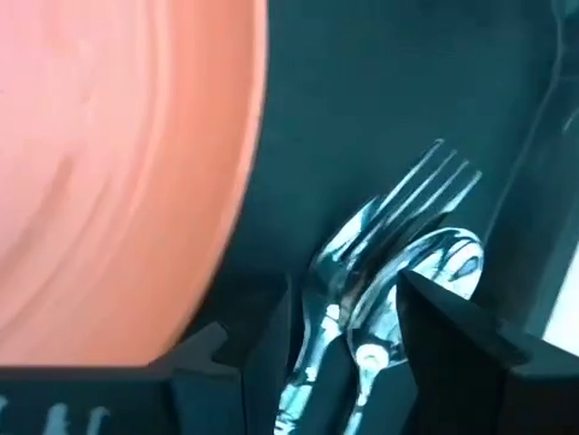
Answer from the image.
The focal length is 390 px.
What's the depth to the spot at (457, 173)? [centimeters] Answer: 14.0 centimeters.
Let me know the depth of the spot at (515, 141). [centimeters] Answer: 14.7 centimeters.
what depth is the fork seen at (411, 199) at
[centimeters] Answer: 13.4 centimeters.
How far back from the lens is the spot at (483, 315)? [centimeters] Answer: 7.4 centimeters.
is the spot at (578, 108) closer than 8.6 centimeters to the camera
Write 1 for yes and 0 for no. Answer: 0
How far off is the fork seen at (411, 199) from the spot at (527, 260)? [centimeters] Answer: 4.8 centimeters.
